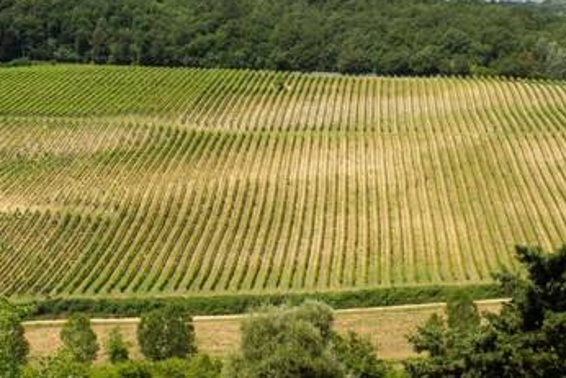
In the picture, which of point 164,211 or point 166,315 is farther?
point 164,211

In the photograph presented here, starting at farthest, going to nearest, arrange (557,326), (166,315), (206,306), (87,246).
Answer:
(87,246) > (206,306) > (166,315) > (557,326)

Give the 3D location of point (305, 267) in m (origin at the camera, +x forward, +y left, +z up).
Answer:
(64.58, -1.38, -4.91)

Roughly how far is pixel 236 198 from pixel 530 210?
21810 mm

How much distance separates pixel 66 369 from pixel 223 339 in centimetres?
3204

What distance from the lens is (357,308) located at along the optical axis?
186 ft

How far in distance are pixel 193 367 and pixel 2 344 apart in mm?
21925

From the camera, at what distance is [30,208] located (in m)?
77.5

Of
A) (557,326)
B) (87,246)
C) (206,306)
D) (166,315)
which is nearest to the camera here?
(557,326)

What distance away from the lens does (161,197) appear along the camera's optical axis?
79.2 meters

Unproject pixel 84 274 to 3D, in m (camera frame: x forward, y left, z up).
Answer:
(65.52, 12.57, -5.38)

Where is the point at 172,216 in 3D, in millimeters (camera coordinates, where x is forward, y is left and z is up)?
(75124, 8027, -2020)

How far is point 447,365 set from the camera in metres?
19.7

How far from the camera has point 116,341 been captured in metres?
48.0

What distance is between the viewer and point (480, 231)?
69373mm

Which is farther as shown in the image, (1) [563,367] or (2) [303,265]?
(2) [303,265]

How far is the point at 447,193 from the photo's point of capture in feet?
254

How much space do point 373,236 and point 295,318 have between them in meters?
33.1

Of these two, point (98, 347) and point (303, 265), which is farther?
point (303, 265)

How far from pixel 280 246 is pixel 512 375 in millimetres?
49306

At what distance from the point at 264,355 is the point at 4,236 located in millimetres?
41093

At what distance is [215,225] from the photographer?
73.2 m

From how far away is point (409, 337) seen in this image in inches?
810
